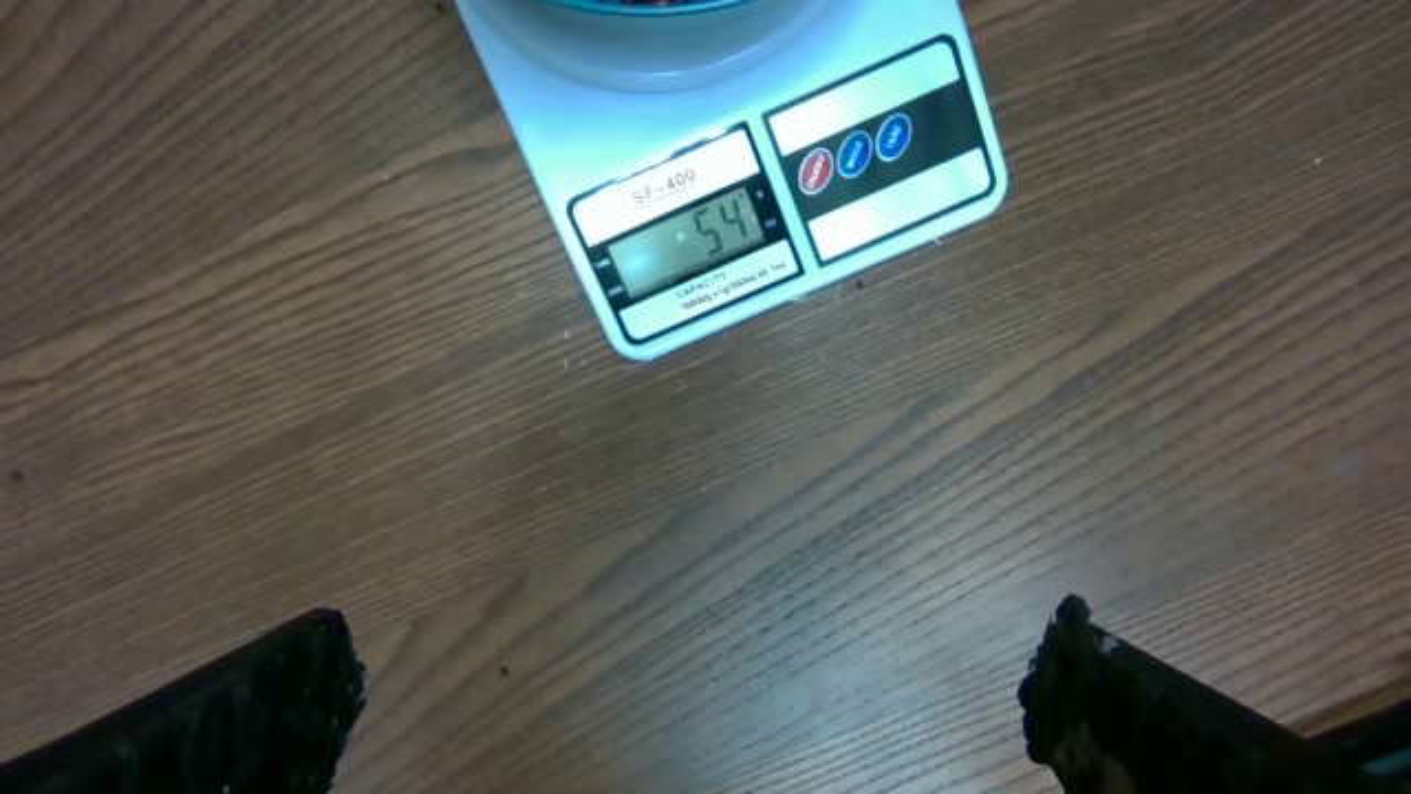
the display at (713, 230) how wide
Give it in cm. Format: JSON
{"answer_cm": 2.1}
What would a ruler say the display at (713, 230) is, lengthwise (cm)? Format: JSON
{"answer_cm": 5.2}
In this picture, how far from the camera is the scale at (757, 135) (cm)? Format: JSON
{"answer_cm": 24.4}
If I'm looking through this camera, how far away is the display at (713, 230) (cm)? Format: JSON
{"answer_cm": 25.2}
